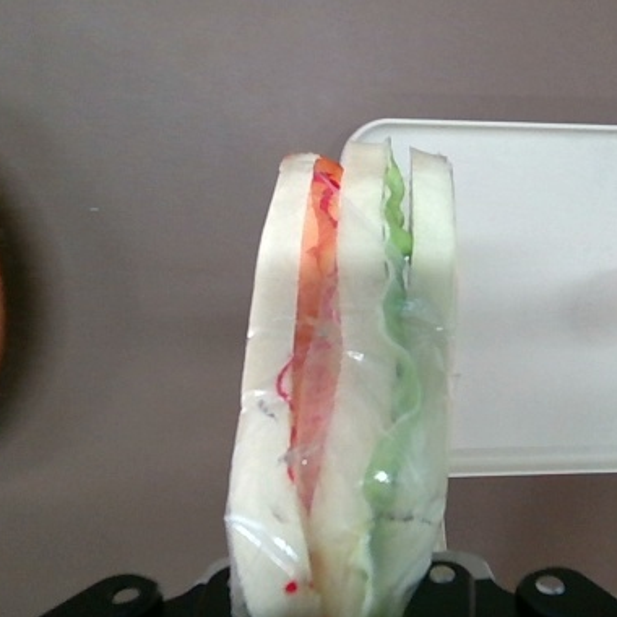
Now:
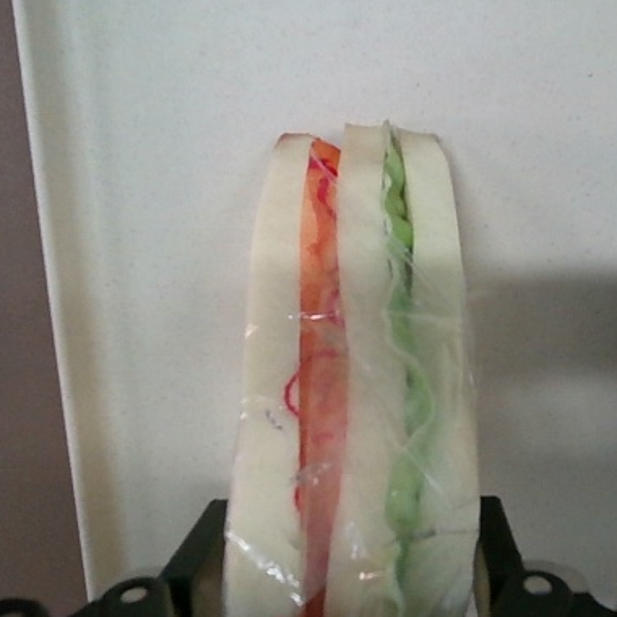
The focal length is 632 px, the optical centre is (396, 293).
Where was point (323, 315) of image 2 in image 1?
moved
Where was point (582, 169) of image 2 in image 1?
[547, 239]
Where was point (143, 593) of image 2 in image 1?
on the gripper
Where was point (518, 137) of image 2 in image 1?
[525, 226]
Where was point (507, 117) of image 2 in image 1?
[521, 219]
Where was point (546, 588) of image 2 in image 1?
on the gripper
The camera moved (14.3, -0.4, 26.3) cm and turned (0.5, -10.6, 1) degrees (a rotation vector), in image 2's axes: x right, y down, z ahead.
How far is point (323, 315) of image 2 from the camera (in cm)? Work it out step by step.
Same point in image 1: it moved, so can't triangulate
Depth: about 13.0 cm
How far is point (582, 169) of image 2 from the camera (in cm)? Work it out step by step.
Same point in image 1: (547, 239)
Lens distortion: small
Corrected for the turn = (547, 239) rotated by (-0.5, 10.6, -1) degrees = (677, 237)
Shift in x = 677 - 582 = 95 px
Pixels from centre = 677 - 396 = 281 px
Depth = (focal length * move right - pixels from centre * move ahead) / shift = (632 * 14.3 - 281 * 26.3) / 95 = (9037.6 - 7390.3) / 95 = 1647.3 / 95 = 17.3 cm
